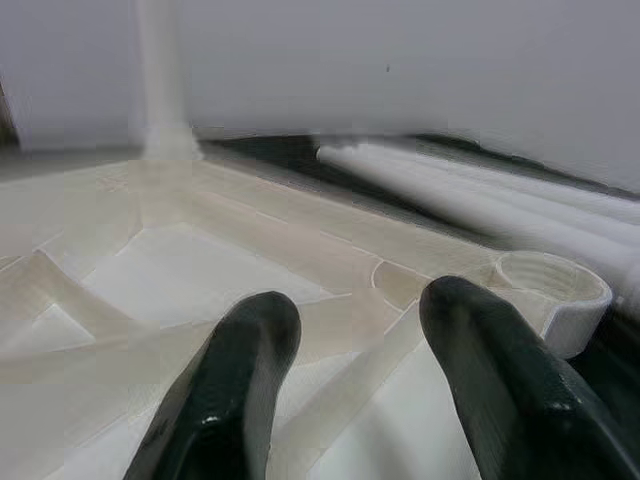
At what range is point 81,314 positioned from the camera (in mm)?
199

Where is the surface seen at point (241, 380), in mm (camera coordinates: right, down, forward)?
(-13, 22, 63)

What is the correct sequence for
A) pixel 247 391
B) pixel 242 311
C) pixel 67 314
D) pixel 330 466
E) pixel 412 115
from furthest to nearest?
pixel 412 115, pixel 67 314, pixel 330 466, pixel 242 311, pixel 247 391

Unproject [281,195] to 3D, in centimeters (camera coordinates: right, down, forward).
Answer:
(-3.0, -3.1, 28.4)

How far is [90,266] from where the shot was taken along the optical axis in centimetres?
24.7

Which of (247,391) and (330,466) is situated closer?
(247,391)

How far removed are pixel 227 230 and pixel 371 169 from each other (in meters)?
0.197

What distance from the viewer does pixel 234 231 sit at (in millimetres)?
282

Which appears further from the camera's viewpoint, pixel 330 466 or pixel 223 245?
pixel 223 245

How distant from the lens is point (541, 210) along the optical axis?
306 mm

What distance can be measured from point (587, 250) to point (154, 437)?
249 millimetres

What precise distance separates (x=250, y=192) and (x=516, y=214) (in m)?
0.193

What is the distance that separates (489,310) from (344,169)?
390mm

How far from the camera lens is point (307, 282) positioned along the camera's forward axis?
0.764 ft

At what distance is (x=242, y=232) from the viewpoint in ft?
0.914

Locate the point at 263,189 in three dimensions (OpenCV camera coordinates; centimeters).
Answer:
(-4.4, -3.7, 29.3)

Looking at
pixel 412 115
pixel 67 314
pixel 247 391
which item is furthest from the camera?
pixel 412 115

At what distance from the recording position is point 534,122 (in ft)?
2.755

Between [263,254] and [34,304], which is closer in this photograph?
[34,304]

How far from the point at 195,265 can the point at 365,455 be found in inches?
6.31

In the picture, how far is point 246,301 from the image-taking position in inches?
3.73

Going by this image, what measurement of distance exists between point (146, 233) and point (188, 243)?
0.034 metres

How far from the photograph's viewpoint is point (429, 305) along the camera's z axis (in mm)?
97
